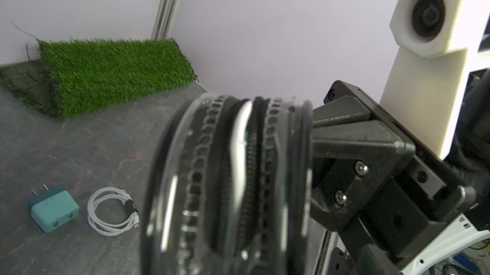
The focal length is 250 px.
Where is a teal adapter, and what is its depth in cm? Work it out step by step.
Pixel: (51, 207)
Edge pixels: (44, 192), (62, 224)
Size in pixels = √((62 - 44)² + (224 - 192)²) = 37 px
Physical size ≈ 5.0 cm
Distance from the camera = focal length × physical size / size in pixels = 250 × 5.0 / 37 = 33.8 cm
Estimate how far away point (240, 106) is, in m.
0.069
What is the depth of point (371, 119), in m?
0.134
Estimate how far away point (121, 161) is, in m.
0.467
